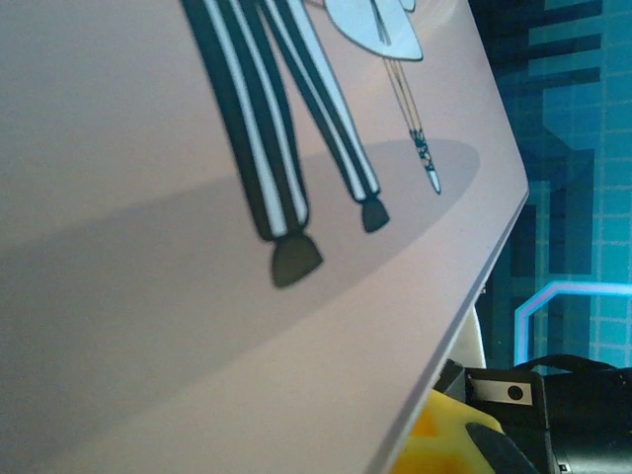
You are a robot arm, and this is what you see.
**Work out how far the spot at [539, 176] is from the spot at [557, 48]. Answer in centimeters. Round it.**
around 18 cm

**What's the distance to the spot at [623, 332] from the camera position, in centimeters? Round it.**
around 53 cm

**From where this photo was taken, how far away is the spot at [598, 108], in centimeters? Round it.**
around 52 cm

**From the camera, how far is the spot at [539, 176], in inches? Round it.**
around 22 in

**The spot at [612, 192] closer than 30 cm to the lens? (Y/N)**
N

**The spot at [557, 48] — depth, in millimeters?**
around 528 mm

